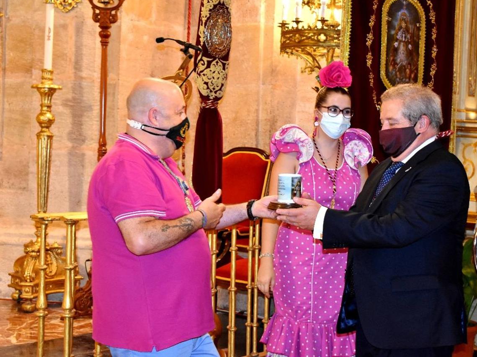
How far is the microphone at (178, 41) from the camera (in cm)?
400.8
